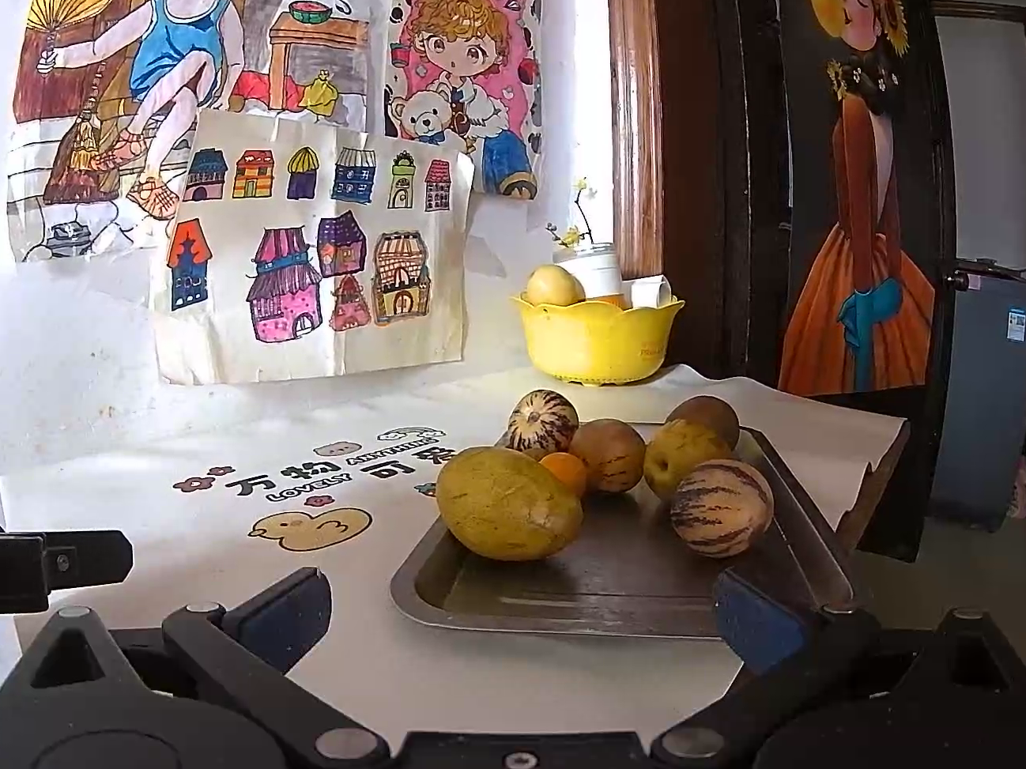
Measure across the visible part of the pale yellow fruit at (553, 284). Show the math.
Physical size ≈ 6.1 cm
Endpoints: (526, 284), (581, 286)
Apparent size = √((581 − 526)² + (286 − 284)²) = 55 px
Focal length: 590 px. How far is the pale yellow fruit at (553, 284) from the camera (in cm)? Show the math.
Depth = focal length × physical size ÷ apparent size = 590 × 6.1 ÷ 55 = 65.4 cm
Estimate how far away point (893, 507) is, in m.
1.29
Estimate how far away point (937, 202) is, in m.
1.09
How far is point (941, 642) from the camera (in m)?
0.07
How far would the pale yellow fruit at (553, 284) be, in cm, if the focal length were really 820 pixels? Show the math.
Depth = focal length × physical size ÷ apparent size = 820 × 6.1 ÷ 55 = 90.9 cm
